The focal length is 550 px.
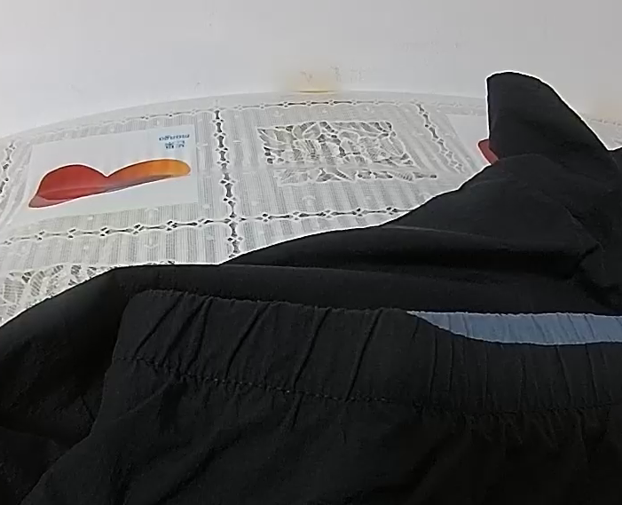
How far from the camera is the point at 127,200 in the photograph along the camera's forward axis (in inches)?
9.65

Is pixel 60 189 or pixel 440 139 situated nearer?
pixel 60 189

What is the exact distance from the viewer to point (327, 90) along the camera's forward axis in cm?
35.2

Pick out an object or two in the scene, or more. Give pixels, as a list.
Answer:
- black zip jacket (450,456)

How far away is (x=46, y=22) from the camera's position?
0.29m

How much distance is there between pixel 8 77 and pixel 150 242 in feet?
0.64

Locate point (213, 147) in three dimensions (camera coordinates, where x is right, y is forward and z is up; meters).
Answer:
(-0.050, 0.288, 0.058)

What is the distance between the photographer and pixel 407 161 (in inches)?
11.22

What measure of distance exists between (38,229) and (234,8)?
7.09 inches

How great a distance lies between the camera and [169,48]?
320 millimetres

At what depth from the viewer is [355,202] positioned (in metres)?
0.24

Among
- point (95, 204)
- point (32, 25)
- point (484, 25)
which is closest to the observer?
point (95, 204)

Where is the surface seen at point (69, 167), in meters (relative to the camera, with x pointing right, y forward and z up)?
(-0.128, 0.278, 0.053)

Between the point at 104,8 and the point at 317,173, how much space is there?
0.567 ft

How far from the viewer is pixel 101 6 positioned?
0.30 metres

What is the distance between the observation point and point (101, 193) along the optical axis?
25.1cm

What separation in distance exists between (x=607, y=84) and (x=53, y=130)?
391 mm
